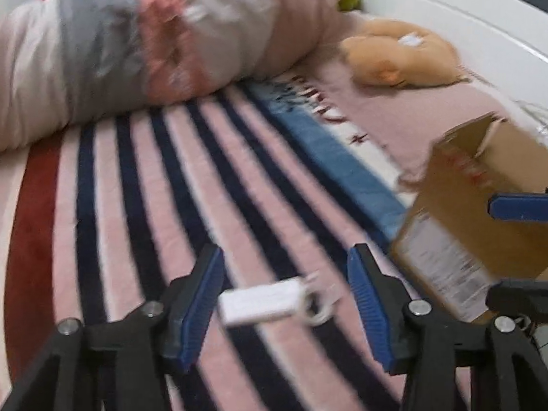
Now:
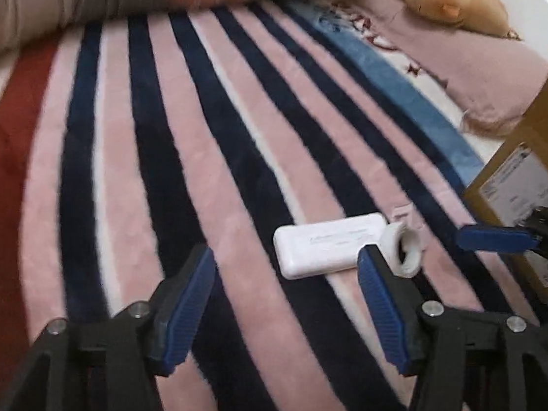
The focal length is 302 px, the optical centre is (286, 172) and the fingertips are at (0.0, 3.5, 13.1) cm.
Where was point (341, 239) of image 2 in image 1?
[267, 299]
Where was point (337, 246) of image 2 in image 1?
[262, 303]
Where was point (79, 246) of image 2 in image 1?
[94, 309]
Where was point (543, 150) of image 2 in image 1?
[440, 212]
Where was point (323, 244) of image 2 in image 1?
[252, 302]
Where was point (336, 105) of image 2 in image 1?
[280, 189]
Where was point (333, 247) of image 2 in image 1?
[260, 304]
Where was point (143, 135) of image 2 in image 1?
[132, 228]
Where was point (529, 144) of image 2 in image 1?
[428, 208]
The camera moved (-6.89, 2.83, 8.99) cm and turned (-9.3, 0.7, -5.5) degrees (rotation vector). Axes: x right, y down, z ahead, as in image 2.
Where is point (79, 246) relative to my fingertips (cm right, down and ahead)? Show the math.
In image 1: (94, 309)
Lens distortion: too large to triangulate
Depth by eye ~ 16.0 cm
Right of the camera ~ -13.6 cm
Down from the camera ~ 4.9 cm
From the fingertips = (right, down, depth) - fingertips = (-13.6, 4.9, 16.0) - (0.0, 3.5, 13.1) = (-13.6, 1.4, 2.9) cm
Between the fingers? no
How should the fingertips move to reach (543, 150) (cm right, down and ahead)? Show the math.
In image 1: (440, 212)
Lens distortion: too large to triangulate
Depth by eye ~ 17.8 cm
Right of the camera ~ 20.9 cm
Down from the camera ~ -1.8 cm
From the fingertips = (right, down, depth) - fingertips = (20.9, -1.8, 17.8) - (0.0, 3.5, 13.1) = (20.9, -5.3, 4.7) cm
Between the fingers? no
